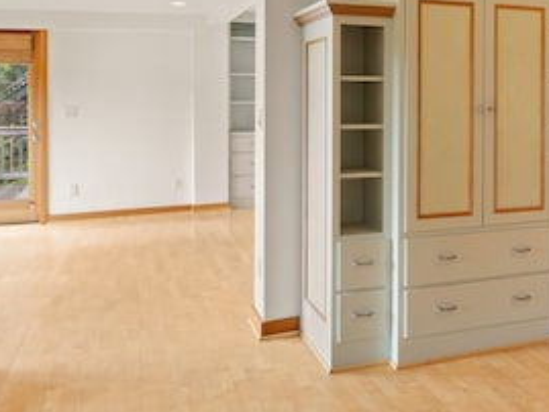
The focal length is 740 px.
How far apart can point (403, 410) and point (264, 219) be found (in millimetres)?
1473

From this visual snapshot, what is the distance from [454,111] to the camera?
3714 mm

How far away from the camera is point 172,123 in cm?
939

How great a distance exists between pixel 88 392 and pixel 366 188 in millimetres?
1790

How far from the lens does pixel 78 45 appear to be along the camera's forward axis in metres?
8.99

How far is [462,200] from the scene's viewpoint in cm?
377

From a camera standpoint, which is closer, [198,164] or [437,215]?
[437,215]

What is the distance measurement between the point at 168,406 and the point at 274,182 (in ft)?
4.65

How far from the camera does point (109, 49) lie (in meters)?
9.09

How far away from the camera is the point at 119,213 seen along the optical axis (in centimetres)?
929

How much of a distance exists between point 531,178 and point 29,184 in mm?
6680

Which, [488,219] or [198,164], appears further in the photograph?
[198,164]

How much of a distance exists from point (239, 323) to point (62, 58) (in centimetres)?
540

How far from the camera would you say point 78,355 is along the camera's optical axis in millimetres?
4175

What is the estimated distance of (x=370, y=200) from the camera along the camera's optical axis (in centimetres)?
418

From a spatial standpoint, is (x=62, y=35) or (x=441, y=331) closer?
(x=441, y=331)

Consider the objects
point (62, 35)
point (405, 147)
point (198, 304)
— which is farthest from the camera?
point (62, 35)

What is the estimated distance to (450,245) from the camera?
3776 millimetres

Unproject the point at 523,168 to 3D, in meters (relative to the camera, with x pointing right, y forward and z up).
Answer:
(1.35, 3.86, 0.20)

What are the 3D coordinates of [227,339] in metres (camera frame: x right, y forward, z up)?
(-0.25, 4.34, -0.76)

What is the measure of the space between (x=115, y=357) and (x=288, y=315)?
3.16 feet

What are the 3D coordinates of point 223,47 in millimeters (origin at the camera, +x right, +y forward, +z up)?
(-607, 9439, 1981)

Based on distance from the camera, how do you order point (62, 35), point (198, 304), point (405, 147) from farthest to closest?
point (62, 35) > point (198, 304) > point (405, 147)
